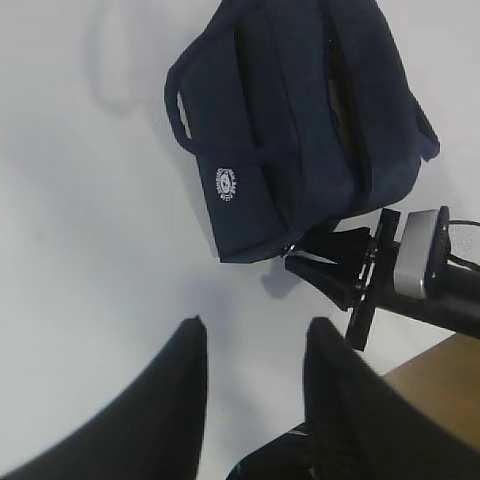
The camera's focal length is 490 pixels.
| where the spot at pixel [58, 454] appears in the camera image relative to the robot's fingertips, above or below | below |
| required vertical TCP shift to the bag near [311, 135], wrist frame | 12 mm up |
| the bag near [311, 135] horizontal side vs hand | right |
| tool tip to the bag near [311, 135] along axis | 217 mm |
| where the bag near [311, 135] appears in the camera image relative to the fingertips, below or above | above |
